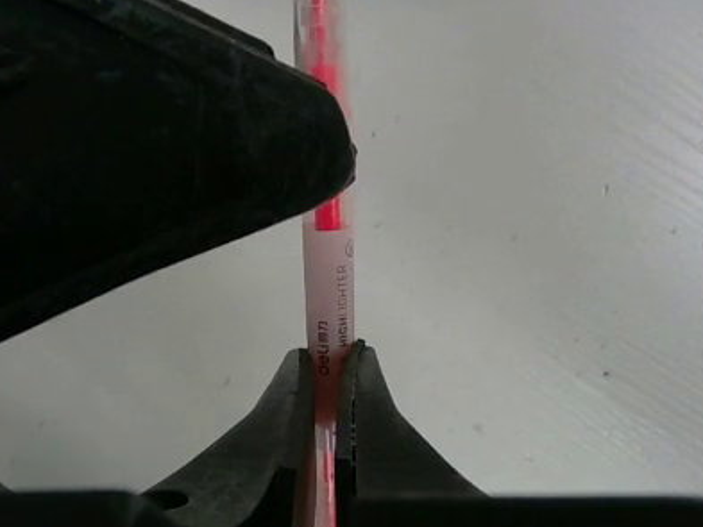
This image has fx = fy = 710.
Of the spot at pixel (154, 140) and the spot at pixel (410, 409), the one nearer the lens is the spot at pixel (154, 140).
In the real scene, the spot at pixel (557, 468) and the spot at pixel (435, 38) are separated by 0.186 m, point to point.
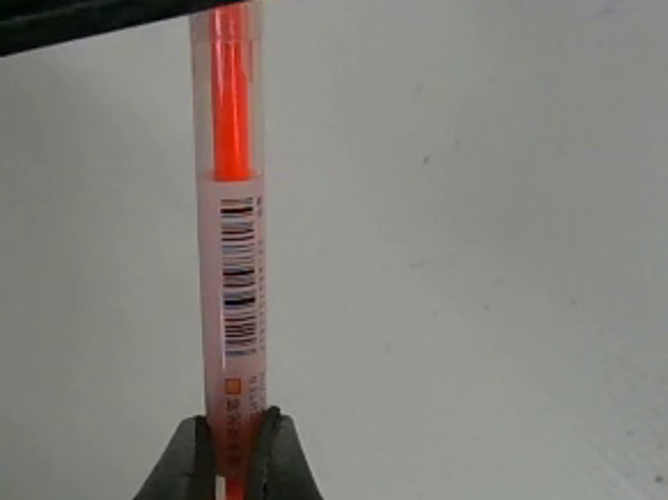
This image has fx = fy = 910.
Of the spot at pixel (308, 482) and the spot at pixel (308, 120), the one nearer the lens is the spot at pixel (308, 482).
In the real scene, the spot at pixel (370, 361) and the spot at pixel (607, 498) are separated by 0.095 m, point to point.
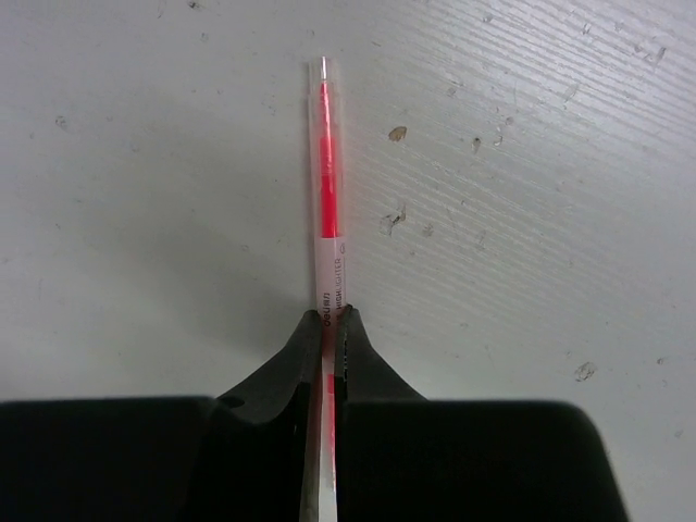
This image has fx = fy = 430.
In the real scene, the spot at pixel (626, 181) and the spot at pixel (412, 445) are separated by 0.138 m, point to point.
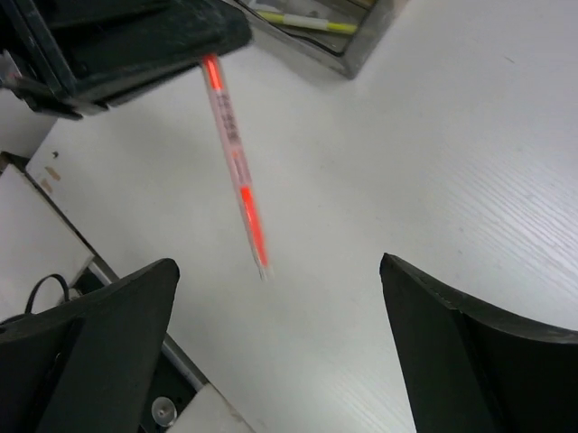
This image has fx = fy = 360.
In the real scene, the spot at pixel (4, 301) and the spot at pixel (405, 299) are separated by 0.540 m, point to point.
